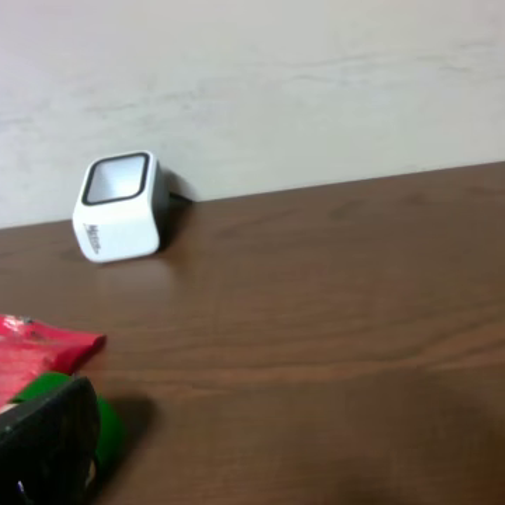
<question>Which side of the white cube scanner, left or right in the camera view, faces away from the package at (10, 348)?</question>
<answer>Right</answer>
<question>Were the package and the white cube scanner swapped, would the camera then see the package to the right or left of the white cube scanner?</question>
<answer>Right</answer>
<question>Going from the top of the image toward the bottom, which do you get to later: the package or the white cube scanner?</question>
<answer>The package</answer>
